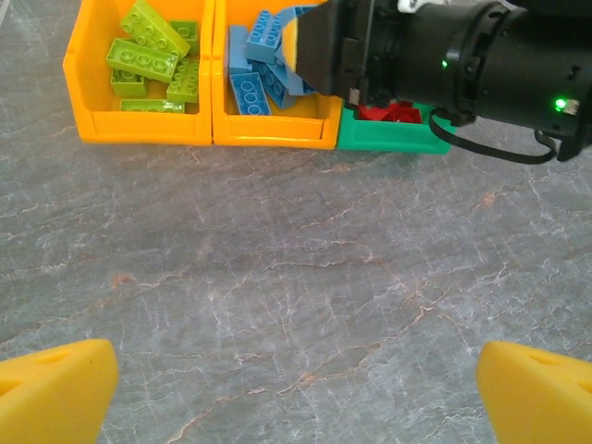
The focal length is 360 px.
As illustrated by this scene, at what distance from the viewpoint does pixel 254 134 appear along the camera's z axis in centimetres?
34.9

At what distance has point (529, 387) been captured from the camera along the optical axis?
0.075 m

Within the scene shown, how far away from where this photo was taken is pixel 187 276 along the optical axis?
324mm

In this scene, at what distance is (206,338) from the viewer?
1.001ft

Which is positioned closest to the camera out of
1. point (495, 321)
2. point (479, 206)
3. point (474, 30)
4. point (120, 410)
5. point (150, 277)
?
point (474, 30)

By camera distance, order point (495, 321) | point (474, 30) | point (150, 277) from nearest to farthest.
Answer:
point (474, 30) < point (150, 277) < point (495, 321)

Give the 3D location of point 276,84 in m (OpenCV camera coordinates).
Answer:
(-0.016, -0.148, 0.389)

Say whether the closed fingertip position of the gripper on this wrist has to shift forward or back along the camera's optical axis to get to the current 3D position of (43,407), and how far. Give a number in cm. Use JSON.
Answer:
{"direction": "back", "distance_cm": 2.5}

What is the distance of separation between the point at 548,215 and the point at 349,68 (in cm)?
31.4

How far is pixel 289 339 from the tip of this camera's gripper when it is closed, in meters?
0.229

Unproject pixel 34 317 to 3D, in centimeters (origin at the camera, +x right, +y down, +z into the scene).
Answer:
(-21.1, 7.8, 29.5)

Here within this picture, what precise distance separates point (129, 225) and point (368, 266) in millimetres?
227

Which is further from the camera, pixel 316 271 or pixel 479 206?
pixel 479 206

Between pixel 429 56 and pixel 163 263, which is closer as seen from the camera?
pixel 429 56

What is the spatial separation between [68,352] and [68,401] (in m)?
0.010

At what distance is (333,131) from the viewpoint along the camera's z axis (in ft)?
1.159

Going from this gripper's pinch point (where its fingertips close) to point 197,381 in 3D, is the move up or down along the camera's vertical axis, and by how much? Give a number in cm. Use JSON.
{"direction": "down", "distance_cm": 9.3}

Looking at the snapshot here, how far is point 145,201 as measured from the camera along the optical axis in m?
0.347

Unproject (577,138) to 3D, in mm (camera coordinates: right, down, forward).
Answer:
(144, -43, 181)

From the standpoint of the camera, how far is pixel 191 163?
1.211ft

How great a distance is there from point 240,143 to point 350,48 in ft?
0.531

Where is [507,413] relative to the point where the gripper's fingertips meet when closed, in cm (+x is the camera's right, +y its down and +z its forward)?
(4.8, 0.9, -1.1)

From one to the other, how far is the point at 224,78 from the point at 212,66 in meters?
0.016

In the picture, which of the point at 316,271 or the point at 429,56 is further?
the point at 316,271

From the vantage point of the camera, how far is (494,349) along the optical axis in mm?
87

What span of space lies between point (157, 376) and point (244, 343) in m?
0.073

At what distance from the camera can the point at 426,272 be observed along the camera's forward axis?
35.3 cm
